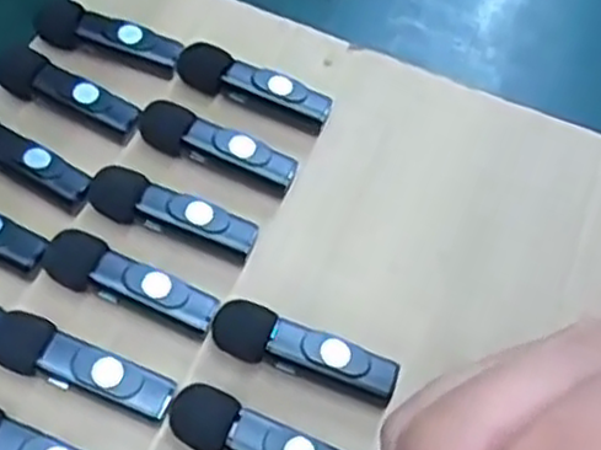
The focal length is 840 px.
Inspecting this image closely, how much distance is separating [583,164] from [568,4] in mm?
124

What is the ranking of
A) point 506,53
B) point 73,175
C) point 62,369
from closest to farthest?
point 62,369 → point 73,175 → point 506,53

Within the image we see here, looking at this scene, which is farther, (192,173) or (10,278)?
(192,173)

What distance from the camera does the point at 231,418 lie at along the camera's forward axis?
274 mm

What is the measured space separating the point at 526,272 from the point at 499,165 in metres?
0.05

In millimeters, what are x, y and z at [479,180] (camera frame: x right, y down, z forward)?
(73, -18, 347)

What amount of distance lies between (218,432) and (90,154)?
0.13 metres

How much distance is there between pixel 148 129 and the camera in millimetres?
329

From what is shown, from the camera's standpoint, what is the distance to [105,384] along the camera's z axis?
0.27m

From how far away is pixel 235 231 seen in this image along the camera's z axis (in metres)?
0.31

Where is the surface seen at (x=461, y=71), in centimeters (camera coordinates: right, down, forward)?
(8.0, -7.6, 41.7)

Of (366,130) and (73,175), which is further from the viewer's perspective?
(366,130)

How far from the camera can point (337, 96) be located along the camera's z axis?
360 millimetres

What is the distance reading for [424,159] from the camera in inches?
13.64

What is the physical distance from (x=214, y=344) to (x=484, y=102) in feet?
0.52

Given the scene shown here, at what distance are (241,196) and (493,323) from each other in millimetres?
106

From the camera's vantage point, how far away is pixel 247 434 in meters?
0.27

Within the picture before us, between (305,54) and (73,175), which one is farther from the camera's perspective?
(305,54)

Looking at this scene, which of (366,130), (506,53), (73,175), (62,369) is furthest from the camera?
(506,53)

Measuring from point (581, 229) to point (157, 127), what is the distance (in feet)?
0.57

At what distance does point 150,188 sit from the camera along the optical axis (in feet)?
1.02

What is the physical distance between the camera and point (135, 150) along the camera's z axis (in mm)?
332

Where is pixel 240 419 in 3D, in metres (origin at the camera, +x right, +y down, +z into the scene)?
(-0.020, 0.063, 0.275)
